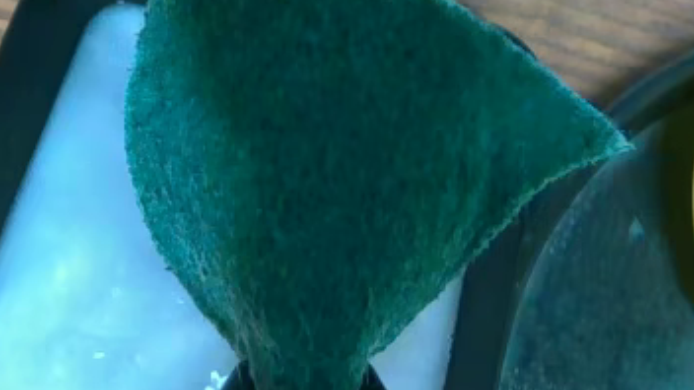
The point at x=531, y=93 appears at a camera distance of 7.8 cm.
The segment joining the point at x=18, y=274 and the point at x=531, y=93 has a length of 21.1 cm.
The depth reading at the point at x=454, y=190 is 7.7 cm.
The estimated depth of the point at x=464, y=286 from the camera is 24.1 cm.
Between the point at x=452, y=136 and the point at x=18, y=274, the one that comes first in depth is the point at x=452, y=136.
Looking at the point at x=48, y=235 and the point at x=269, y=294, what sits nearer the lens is the point at x=269, y=294.
